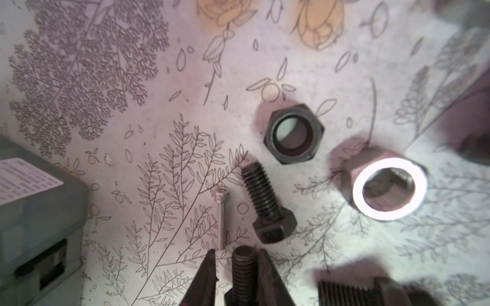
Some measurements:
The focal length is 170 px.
Question: Numbering them 1 and 2 from the left in this photo, which gets number 1, the dark hex nut at (300,154) or the thin silver screw at (222,192)?
(a) the dark hex nut
(b) the thin silver screw
Answer: (b)

Question: Numbering the items starting from the image's left edge, which gets number 1, the thin silver screw at (222,192) or the dark hex nut at (300,154)?
(a) the dark hex nut
(b) the thin silver screw
Answer: (b)

